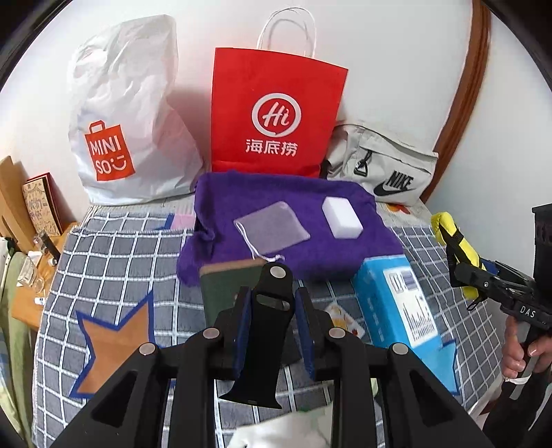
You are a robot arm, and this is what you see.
[INFO] the white Miniso bag at (131, 121) camera distance: 21 cm
[INFO] which nearer the surface at (327, 98) or the beige Nike bag at (383, 165): the surface at (327, 98)
[INFO] the surface at (356, 240) depth value: 37 cm
[INFO] the red paper bag at (276, 114) z distance from camera: 32 cm
[INFO] lens-to-surface at (411, 144) distance: 42 cm
